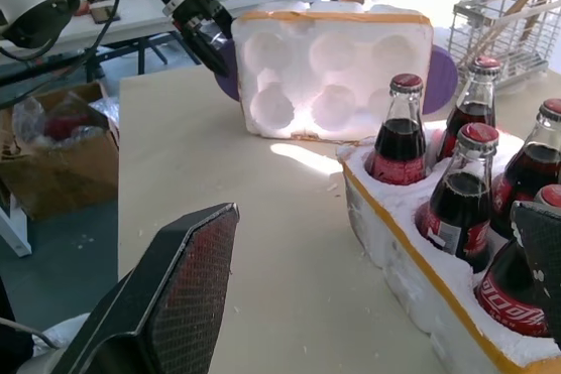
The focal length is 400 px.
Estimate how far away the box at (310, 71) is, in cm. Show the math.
Physical span ~ 25.0 cm
Edges: (238, 71), (428, 71)
Span in the image = 428 - 238 = 190 px
Depth = focal length * physical span / span in the image = 400 * 25.0 / 190 = 52.6 cm
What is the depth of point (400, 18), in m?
0.469
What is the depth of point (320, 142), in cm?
60.2
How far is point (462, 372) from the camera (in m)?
0.291
